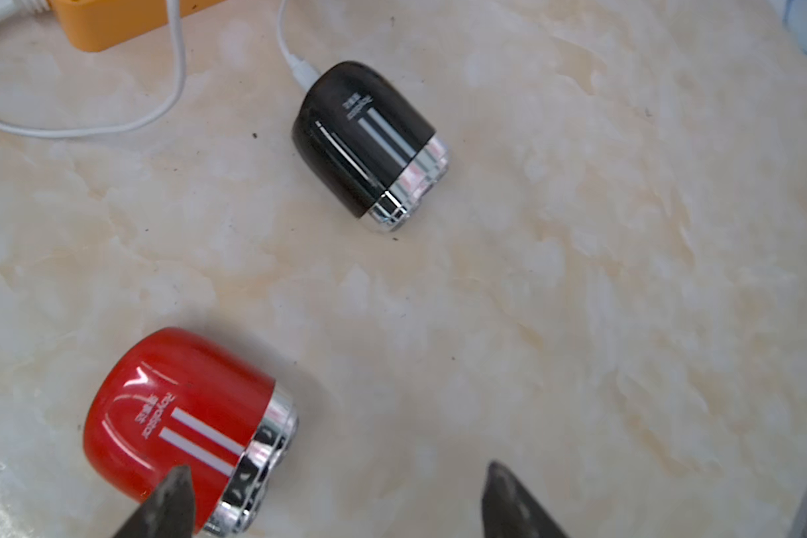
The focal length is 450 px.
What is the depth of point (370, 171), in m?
0.196
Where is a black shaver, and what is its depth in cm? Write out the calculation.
Position in the image: (360, 138)
Edges: (310, 87), (420, 198)
Span in the image = sqrt((420 - 310)**2 + (198 - 87)**2) = 156 px
Real span ~ 6.7 cm
Distance from the camera = focal length * real span / span in the image = 450 * 6.7 / 156 = 19.3 cm
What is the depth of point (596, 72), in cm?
29.1
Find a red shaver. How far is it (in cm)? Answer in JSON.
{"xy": [185, 419], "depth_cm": 15.4}
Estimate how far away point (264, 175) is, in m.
0.213
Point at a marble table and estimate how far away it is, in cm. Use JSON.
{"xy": [611, 277], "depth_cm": 26.5}
